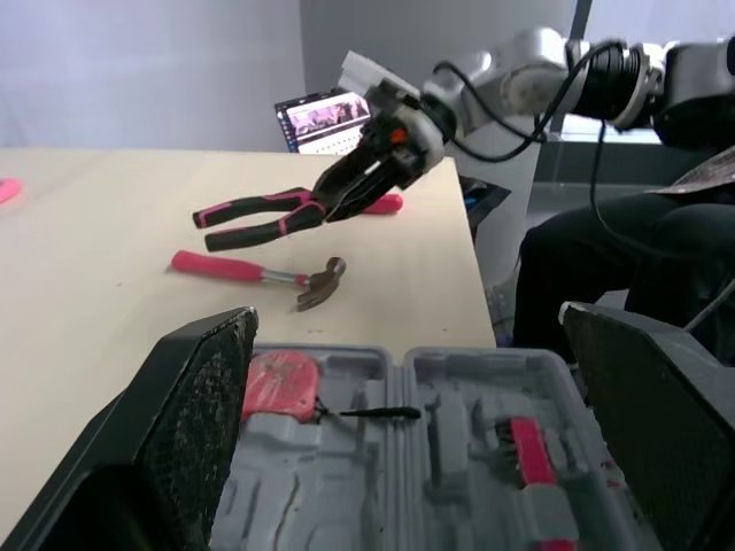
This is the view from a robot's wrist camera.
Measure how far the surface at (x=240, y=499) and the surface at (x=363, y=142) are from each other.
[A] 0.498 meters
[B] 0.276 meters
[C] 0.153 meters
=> B
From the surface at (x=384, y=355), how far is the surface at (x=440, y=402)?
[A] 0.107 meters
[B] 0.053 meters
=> B
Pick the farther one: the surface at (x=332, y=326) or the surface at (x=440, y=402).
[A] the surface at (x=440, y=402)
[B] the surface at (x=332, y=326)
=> B
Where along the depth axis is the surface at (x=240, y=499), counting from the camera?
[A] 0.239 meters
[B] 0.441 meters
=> A
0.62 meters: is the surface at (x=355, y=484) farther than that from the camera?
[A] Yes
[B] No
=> B
